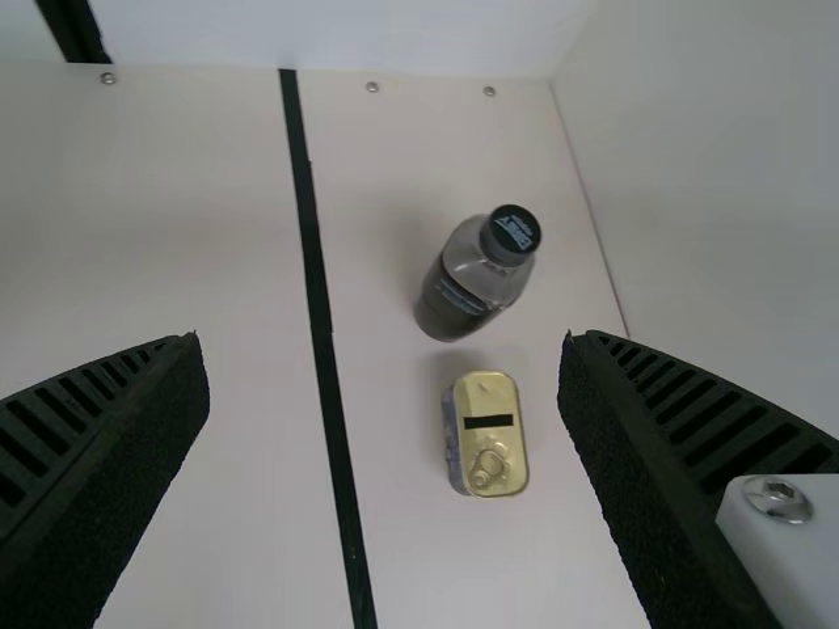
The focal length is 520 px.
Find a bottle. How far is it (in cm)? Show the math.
Pixel: (479, 274)
Edge pixels: (441, 250), (517, 297)
Apparent size = √((517 - 441)² + (297 - 250)²) = 89 px
True size ≈ 6.5 cm
Depth = focal length × true size / apparent size = 520 × 6.5 / 89 = 38.0 cm
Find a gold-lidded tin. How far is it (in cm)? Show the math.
Pixel: (481, 413)
Edge pixels: (474, 371), (492, 497)
Apparent size = √((492 - 474)² + (497 - 371)²) = 127 px
True size ≈ 10.0 cm
Depth = focal length × true size / apparent size = 520 × 10.0 / 127 = 40.9 cm
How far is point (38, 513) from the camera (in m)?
0.065
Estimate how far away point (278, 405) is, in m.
0.426
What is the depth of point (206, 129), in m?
0.494
